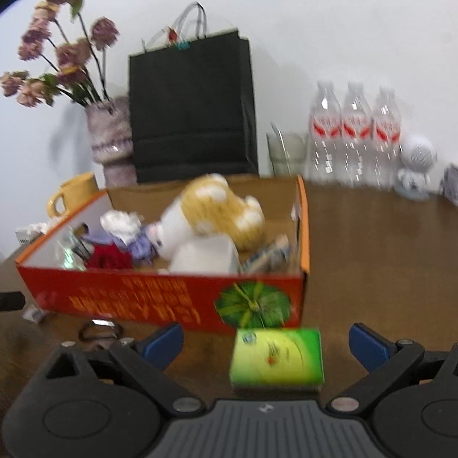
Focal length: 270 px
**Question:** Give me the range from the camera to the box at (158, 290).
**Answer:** The depth is 20.4 cm.

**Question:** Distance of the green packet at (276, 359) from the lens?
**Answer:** It's roughly 18.8 cm from the lens.

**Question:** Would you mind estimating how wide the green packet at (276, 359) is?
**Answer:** Roughly 6.7 cm.

